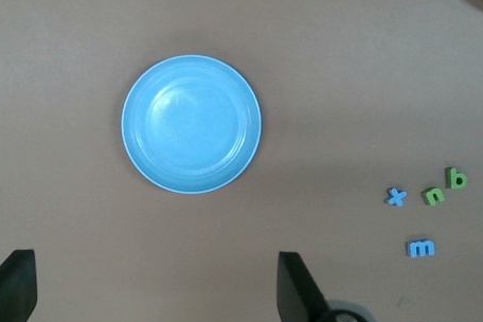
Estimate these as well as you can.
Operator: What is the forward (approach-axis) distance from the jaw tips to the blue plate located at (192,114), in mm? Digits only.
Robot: 447
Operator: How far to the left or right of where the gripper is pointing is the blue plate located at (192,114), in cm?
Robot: 2.4 right
